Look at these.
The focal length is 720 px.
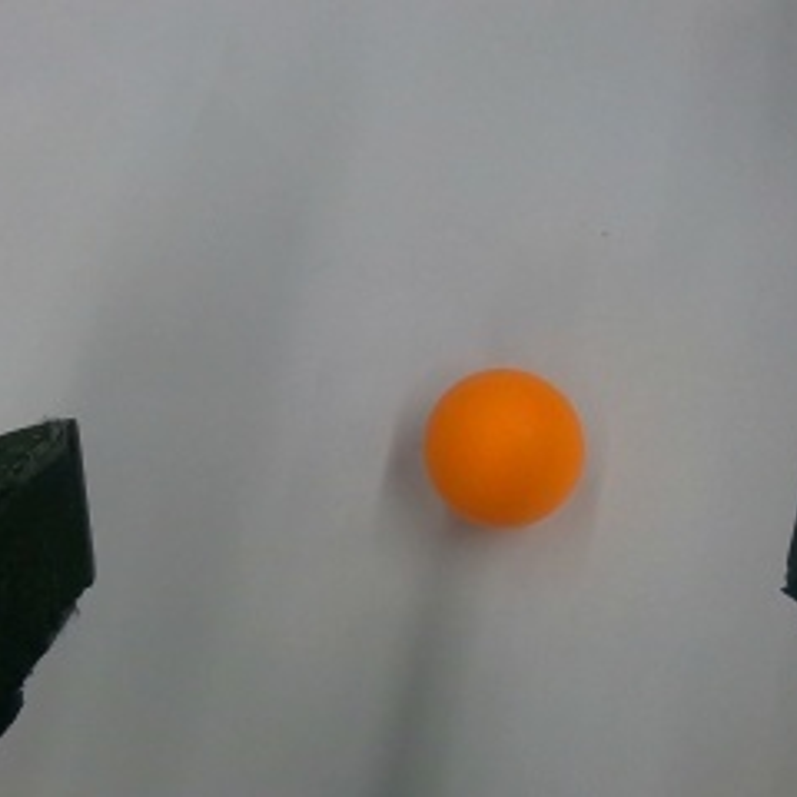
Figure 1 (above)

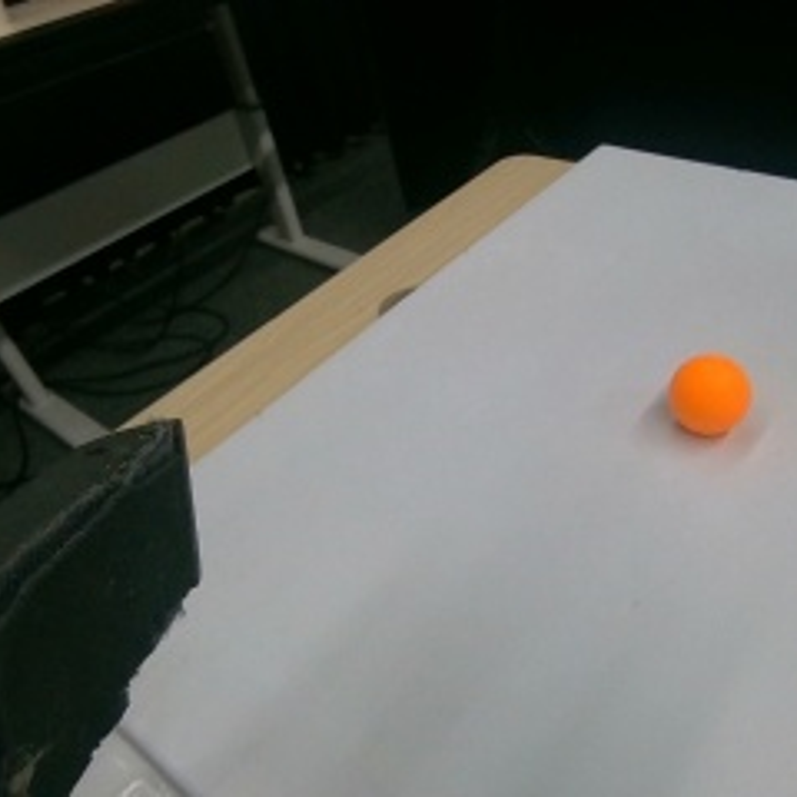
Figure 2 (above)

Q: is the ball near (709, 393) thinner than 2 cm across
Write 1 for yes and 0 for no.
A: 0
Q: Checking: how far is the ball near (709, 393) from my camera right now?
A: about 35.0 cm
